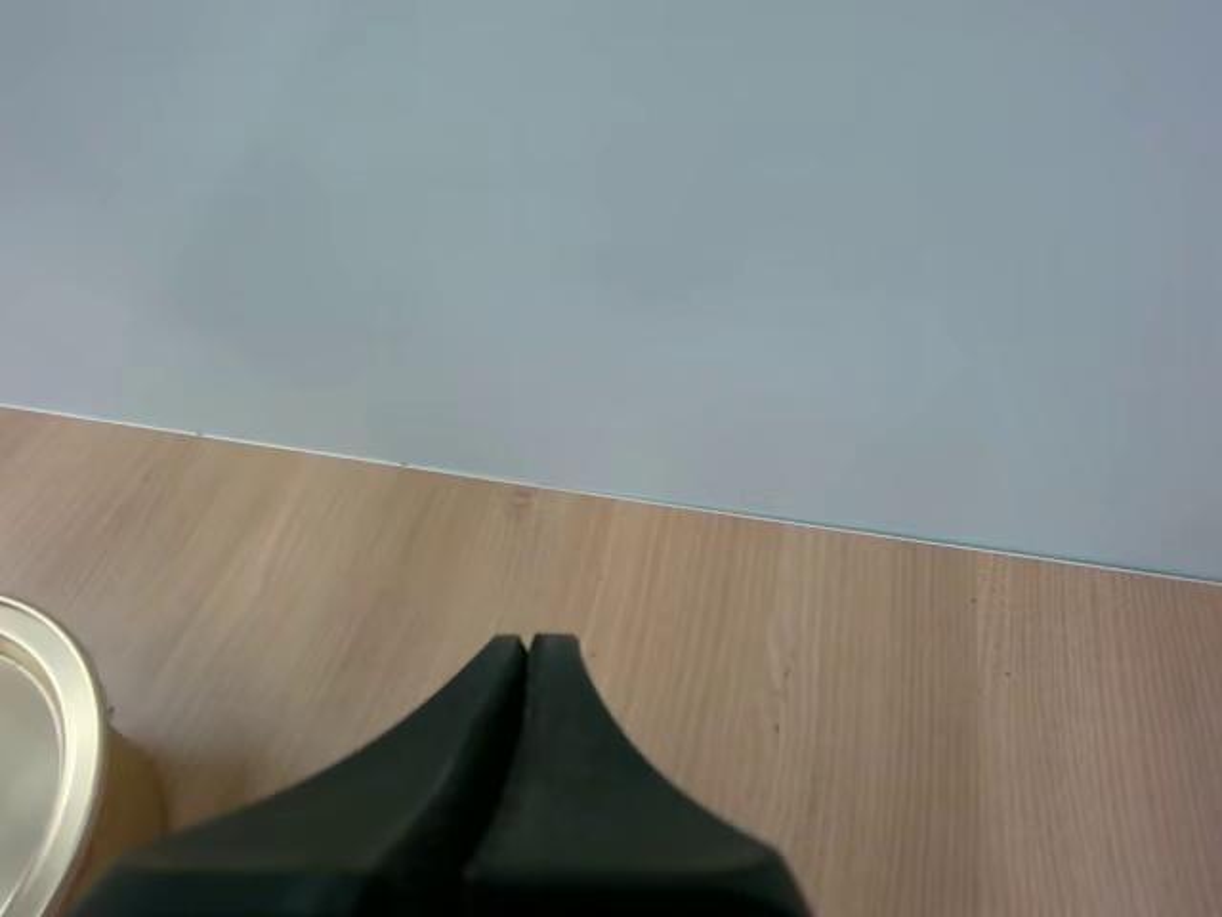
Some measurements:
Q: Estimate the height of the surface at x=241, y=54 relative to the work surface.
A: Its height is 21.5 centimetres.
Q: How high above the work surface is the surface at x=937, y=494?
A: Its height is 3.7 centimetres.
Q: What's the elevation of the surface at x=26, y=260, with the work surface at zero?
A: It's 12.4 centimetres up.
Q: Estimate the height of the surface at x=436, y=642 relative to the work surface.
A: Its height is 0.0 centimetres.
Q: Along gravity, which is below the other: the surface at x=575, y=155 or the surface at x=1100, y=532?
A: It's the surface at x=1100, y=532.
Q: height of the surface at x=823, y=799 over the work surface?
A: It's 0.0 centimetres up.
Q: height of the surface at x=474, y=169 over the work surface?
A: Its height is 17.7 centimetres.
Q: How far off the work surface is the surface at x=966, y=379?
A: Its height is 10.4 centimetres.
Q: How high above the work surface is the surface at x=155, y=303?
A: It's 10.4 centimetres up.
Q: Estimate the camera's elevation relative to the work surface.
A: It's 29.7 centimetres up.
